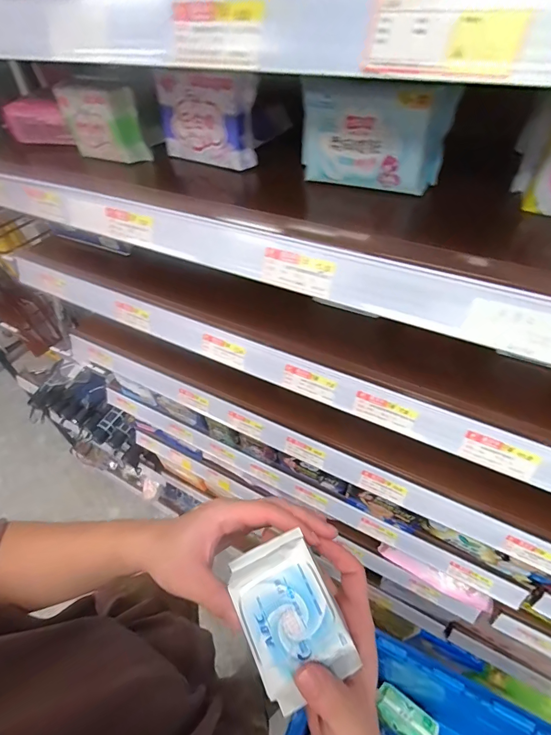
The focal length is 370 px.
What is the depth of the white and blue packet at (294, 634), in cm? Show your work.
Edges: (239, 556), (304, 707)
True size ~ 11.8 cm
Size in pixels = sqrt((304 - 239)**2 + (707 - 556)**2) = 164 px
Distance from the camera = focal length * true size / size in pixels = 370 * 11.8 / 164 = 26.6 cm
